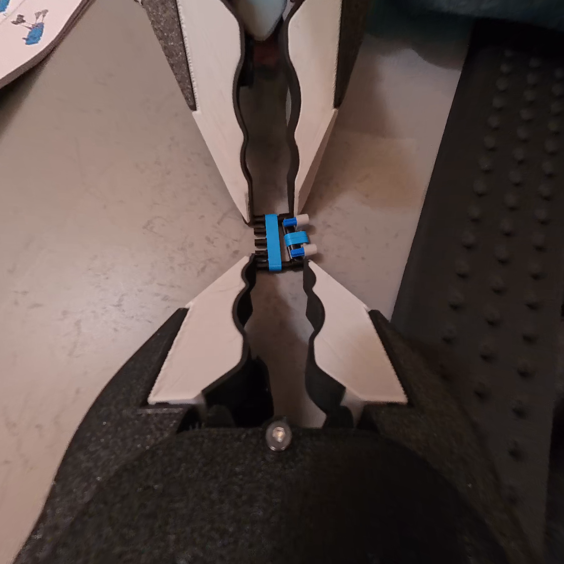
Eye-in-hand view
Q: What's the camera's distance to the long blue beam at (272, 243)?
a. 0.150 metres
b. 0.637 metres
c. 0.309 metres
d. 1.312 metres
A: a
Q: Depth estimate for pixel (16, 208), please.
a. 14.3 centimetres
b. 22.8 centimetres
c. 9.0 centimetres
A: a
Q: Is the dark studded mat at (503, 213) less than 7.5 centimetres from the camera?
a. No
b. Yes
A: a
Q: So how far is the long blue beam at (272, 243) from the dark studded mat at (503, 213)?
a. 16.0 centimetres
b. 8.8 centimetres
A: a
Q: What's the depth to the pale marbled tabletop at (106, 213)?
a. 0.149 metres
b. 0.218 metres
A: a
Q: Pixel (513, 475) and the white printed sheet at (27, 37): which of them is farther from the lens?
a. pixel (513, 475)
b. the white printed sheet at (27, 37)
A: b
